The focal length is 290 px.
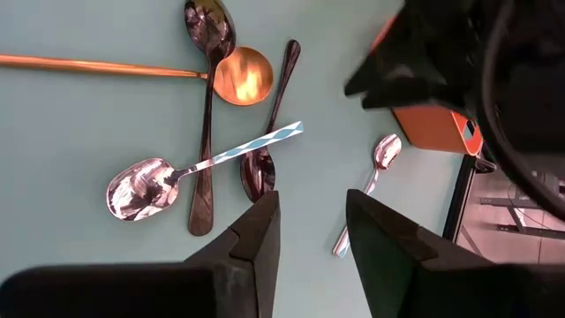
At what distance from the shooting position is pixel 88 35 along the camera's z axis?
0.184 metres

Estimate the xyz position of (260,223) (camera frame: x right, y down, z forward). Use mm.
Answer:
(-5, 17, 77)

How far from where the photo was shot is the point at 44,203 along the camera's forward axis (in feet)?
0.550

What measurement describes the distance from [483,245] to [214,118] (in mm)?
3521

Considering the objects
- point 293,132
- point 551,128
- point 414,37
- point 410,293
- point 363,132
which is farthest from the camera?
point 363,132

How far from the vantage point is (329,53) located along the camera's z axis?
328 millimetres

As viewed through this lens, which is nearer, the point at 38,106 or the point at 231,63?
the point at 38,106

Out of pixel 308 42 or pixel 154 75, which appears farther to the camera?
pixel 308 42

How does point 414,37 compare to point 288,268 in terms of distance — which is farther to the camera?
point 288,268

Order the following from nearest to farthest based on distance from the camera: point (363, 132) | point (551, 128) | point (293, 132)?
point (551, 128) < point (293, 132) < point (363, 132)

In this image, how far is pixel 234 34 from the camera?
23.7cm

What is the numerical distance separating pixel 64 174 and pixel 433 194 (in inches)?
19.33

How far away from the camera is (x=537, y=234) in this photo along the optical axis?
3.028 metres

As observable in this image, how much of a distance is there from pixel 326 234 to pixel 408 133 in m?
0.207

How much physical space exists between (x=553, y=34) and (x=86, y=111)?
0.246m

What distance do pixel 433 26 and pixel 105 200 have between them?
224 mm

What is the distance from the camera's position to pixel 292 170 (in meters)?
0.286

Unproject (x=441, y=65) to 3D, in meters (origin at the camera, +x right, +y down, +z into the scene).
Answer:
(0.091, -0.052, 0.158)

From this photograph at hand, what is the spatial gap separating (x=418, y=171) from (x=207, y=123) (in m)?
0.354

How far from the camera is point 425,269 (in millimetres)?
56

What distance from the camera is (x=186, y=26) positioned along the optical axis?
0.223 m

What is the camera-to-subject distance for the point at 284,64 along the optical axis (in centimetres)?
28.4

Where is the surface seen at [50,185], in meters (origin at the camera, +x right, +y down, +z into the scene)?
(-0.137, 0.016, 0.170)
